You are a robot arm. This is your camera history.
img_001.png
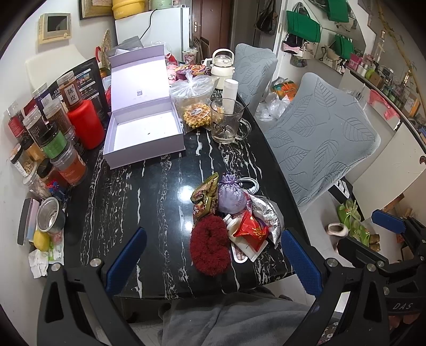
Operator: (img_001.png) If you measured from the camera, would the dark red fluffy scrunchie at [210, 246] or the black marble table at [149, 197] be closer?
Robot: The dark red fluffy scrunchie
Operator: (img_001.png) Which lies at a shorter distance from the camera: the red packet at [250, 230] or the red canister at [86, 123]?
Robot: The red packet
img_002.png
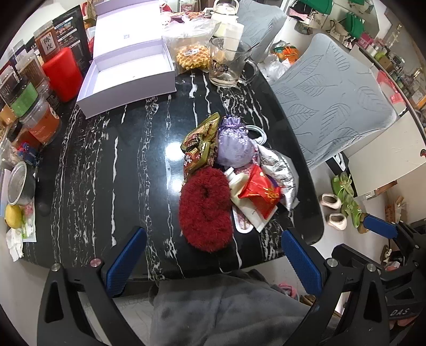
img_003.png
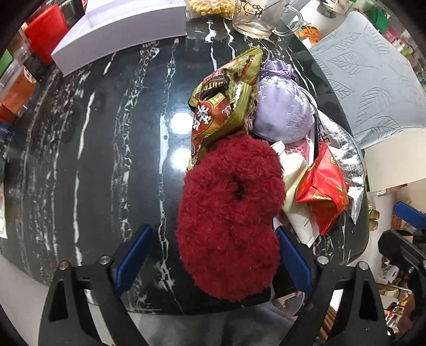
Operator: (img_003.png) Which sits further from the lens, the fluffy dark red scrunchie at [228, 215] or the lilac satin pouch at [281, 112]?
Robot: The lilac satin pouch
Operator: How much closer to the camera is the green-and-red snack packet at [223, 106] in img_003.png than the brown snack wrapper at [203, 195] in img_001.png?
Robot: 208mm
